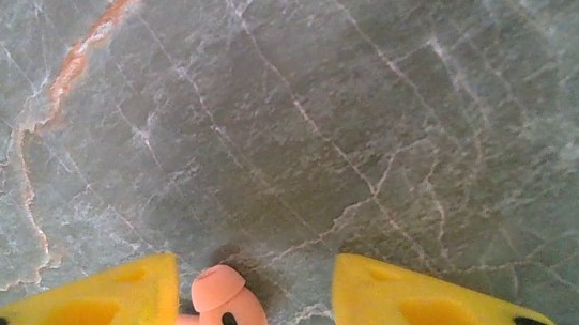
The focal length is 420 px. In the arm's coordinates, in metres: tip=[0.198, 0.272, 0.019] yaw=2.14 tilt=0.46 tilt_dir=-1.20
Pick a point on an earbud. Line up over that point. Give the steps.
Earbud: pixel (231, 323)
Spot straight below the gripper: (267, 258)
Offset right in the image ≈ -0.004 m
Offset up in the image ≈ -0.013 m
Image right, in the arm's axes = (cos(yaw), sin(yaw)) = (cos(2.14), sin(2.14)) = (-0.539, 0.842)
Image up, in the arm's axes = (-sin(yaw), cos(yaw)) = (-0.842, -0.539)
Move = offset right · image right + offset up · image up = -0.004 · (-0.539, 0.842) + (-0.013) · (-0.842, -0.539) = (0.013, 0.004) m
Target = tip + move = (0.198, 0.272) + (0.013, 0.004) = (0.211, 0.276) m
Distance to move = √(0.013² + 0.004²) = 0.014 m
Lined up already (within 0.02 m)? 0.014 < 0.02, so yes
